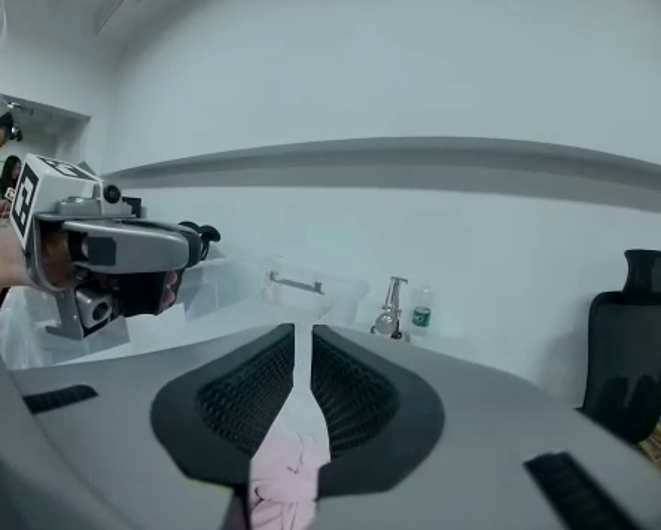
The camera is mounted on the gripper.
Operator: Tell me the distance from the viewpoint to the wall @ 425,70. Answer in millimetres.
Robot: 579mm
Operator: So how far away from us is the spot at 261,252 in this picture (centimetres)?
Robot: 110.6cm
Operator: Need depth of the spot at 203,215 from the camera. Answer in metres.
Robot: 1.229m
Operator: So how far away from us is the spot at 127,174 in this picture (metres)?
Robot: 1.491m
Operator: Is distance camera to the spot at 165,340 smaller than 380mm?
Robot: no
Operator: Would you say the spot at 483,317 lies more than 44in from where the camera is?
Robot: no
